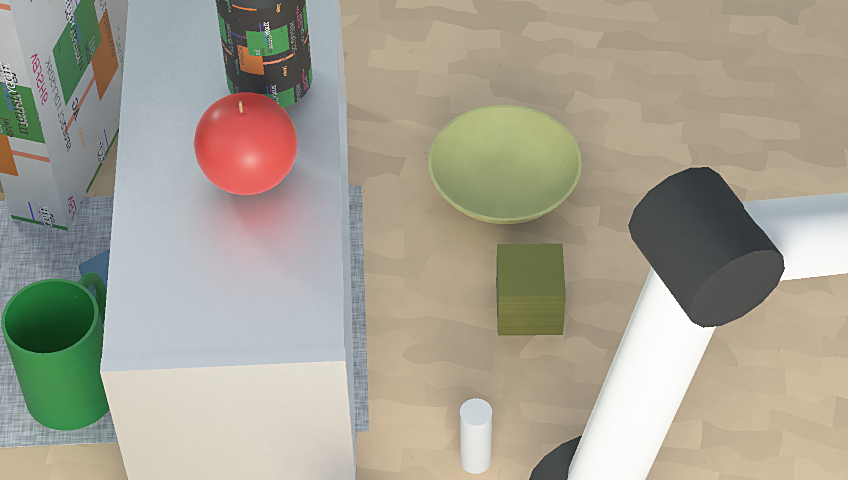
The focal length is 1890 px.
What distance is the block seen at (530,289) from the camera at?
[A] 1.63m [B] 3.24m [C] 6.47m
[A] 1.63m
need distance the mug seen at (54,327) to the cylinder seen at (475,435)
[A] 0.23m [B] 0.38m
[B] 0.38m
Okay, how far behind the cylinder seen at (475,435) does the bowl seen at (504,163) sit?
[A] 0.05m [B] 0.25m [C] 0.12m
[B] 0.25m
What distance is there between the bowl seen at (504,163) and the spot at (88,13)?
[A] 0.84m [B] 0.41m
[B] 0.41m
